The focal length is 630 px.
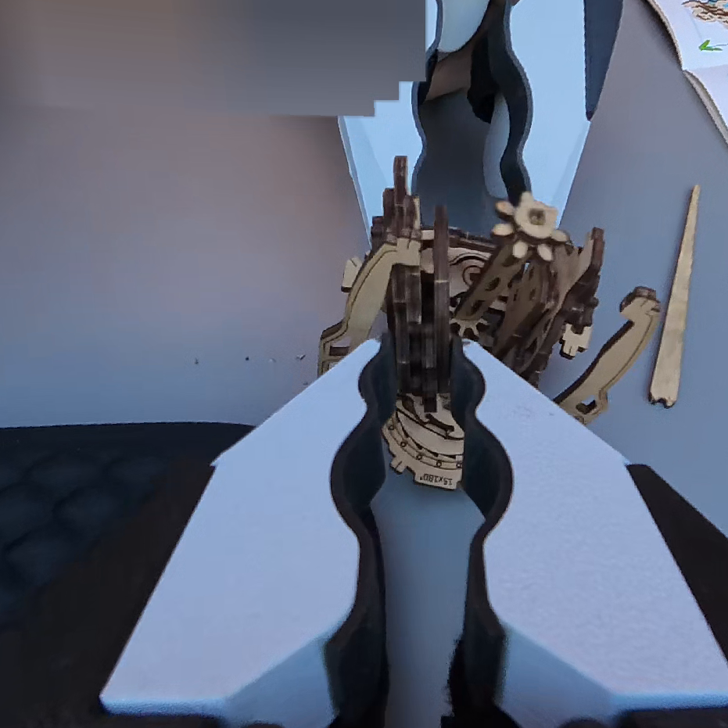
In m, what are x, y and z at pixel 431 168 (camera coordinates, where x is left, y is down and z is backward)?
(-0.030, -0.081, -0.265)

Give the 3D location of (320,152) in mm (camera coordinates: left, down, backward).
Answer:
(16, -89, -277)

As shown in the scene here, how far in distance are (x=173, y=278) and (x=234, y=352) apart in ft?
0.144

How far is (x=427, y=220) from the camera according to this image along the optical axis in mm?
248

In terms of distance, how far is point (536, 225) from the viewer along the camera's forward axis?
0.470ft

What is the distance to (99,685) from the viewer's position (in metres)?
0.067

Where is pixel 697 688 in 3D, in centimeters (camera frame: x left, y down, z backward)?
(-3.4, 3.3, -5.9)

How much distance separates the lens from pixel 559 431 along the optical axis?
0.099m

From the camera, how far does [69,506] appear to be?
0.179 meters

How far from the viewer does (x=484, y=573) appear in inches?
2.95

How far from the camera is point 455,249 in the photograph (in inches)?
6.41

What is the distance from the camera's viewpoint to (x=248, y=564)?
8.0 cm

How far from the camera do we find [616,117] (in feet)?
0.891
